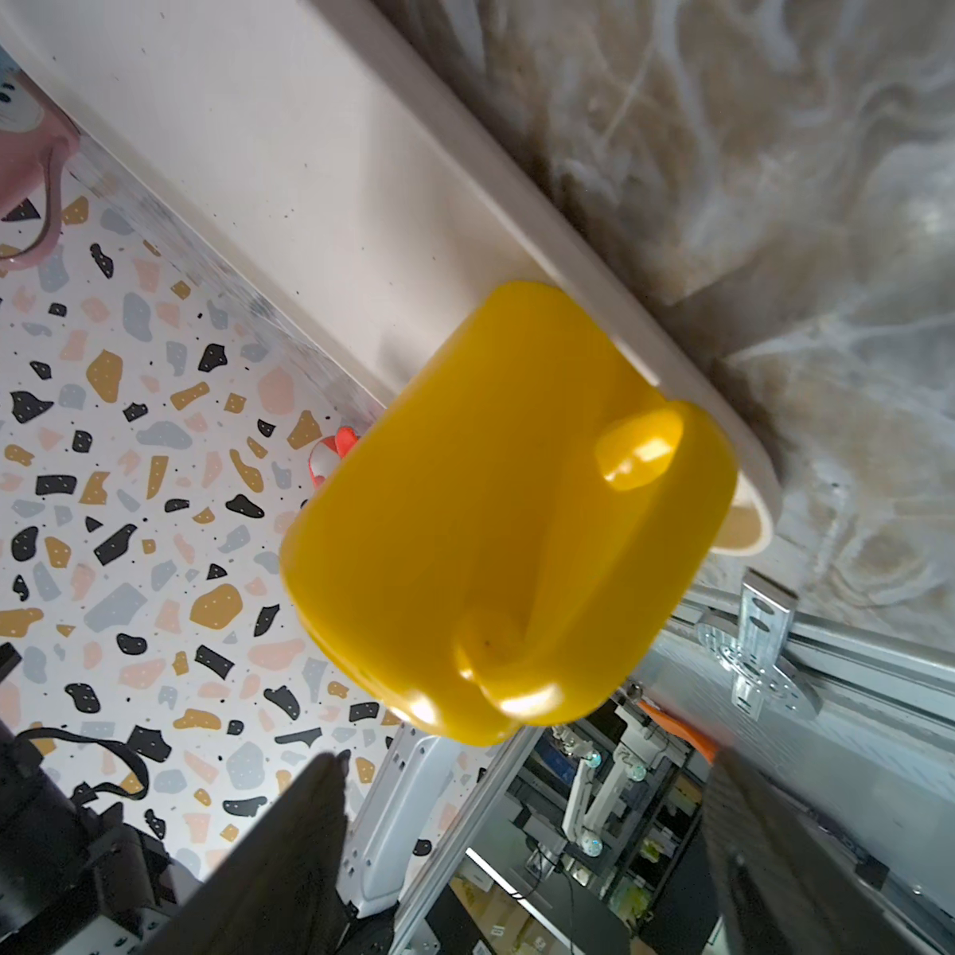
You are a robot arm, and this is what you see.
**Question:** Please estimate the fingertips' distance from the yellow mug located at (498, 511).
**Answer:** 5 cm

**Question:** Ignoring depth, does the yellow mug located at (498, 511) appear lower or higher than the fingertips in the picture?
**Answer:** higher

